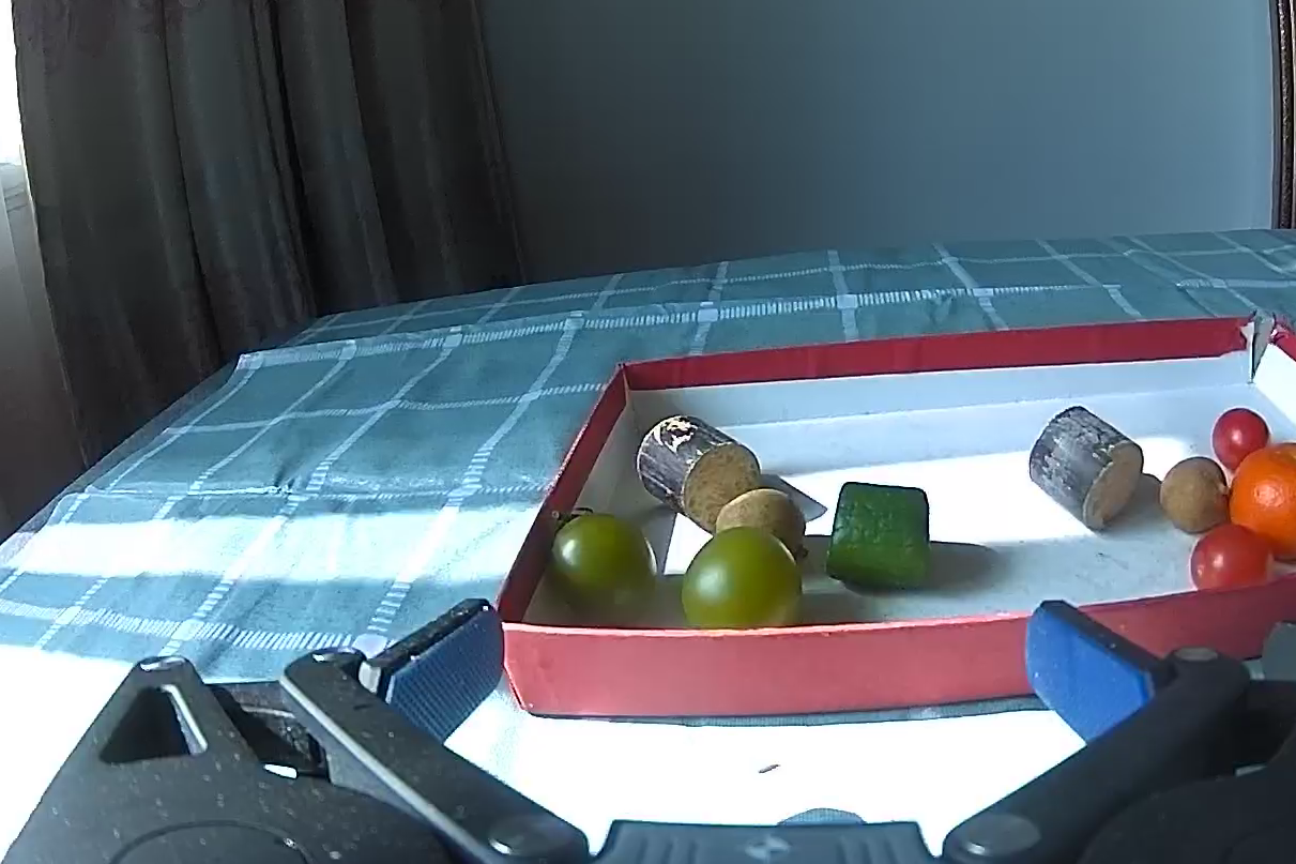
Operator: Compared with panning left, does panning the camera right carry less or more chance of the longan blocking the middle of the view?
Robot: more
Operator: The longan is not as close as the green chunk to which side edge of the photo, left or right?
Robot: left
